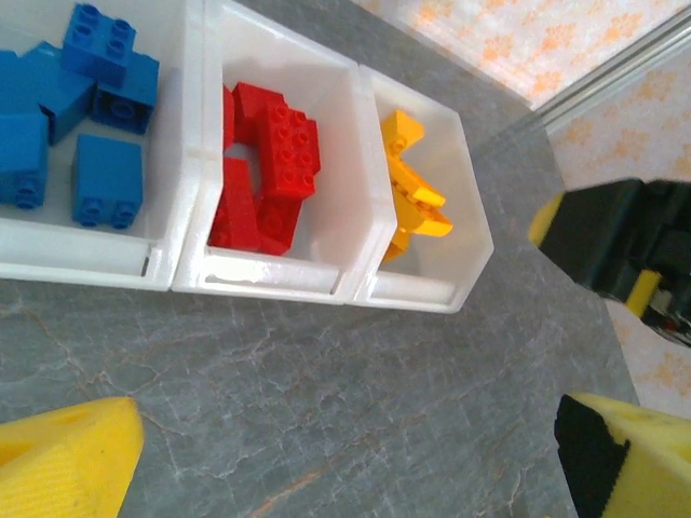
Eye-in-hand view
Q: what is the distance from camera to pixel column 543, row 99 minus the distance to pixel column 505, row 345
Round it.
A: 33 cm.
Q: what is the distance from camera to pixel column 511, row 117 minus the distance to pixel column 581, row 232
Round it.
A: 46 cm.
Q: what is the distance from camera to pixel column 433, row 79 minus the distance to pixel column 61, row 167
Round it.
A: 32 cm.
Q: camera to pixel column 300, row 223 distance pls
Round it.
A: Depth: 34 cm.
Q: Judging from the image, how far is pixel column 61, row 167 from pixel column 543, row 99? Round it.
A: That's roughly 79 cm.
Q: How far is it from pixel column 433, row 79 over to pixel column 511, row 117? Round it.
A: Approximately 19 cm.
Q: Can you estimate how far pixel column 581, row 232 is from pixel column 505, row 345? Round it.
A: That's roughly 25 cm.
